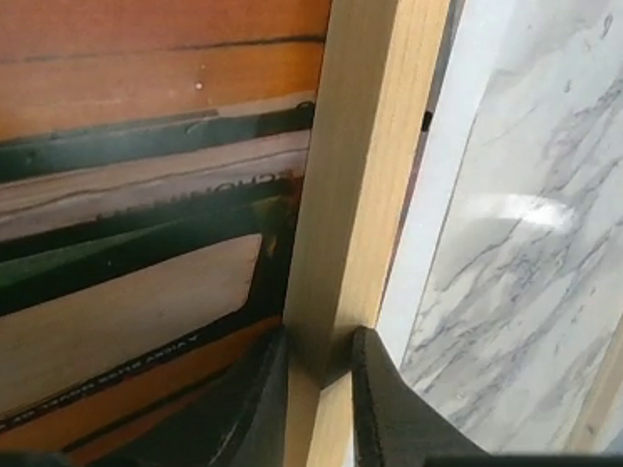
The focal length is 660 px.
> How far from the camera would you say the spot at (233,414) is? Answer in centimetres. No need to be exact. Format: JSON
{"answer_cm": 9}
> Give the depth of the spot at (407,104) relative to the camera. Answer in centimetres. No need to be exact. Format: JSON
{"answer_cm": 12}
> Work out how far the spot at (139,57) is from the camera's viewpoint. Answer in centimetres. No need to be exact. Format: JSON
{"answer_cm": 10}
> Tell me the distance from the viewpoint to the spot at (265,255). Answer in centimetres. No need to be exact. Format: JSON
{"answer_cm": 14}
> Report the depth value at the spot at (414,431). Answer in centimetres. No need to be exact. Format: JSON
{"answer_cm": 9}
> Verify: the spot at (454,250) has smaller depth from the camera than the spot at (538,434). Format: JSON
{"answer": true}
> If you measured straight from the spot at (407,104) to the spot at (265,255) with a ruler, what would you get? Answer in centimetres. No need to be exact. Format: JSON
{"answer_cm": 4}
